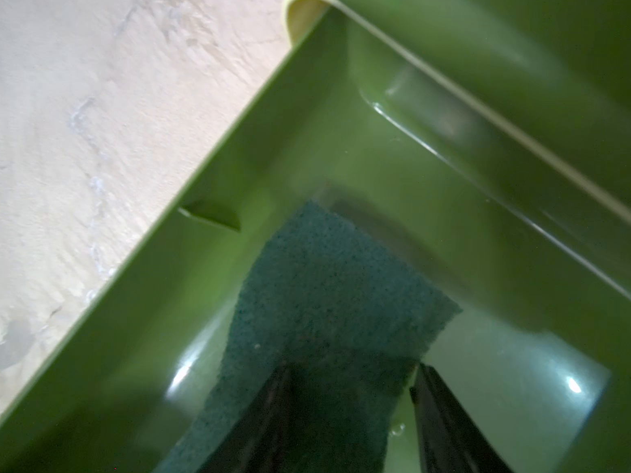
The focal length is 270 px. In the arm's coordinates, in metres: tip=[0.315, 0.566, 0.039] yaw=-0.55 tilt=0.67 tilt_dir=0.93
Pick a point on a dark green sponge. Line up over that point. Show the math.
Dark green sponge: at (340, 312)
Where the gripper would land: (356, 386)
Gap right in the picture ≈ -0.007 m
Gap up in the picture ≈ 0.024 m
Picture right, in the arm's axes = (cos(yaw), sin(yaw)) = (cos(-0.55), sin(-0.55)) = (0.853, -0.523)
Picture up, in the arm's axes = (-sin(yaw), cos(yaw)) = (0.523, 0.853)
Move = gap right * picture right + gap up * picture up = -0.007 * (0.853, -0.523) + 0.024 * (0.523, 0.853) = (0.007, 0.024) m
Target = tip + move = (0.315, 0.566) + (0.007, 0.024) = (0.322, 0.590) m
Distance to move = sqrt(0.007^2 + 0.024^2) = 0.025 m
Already lined up (within 0.02 m)? 0.025 >= 0.02, so no
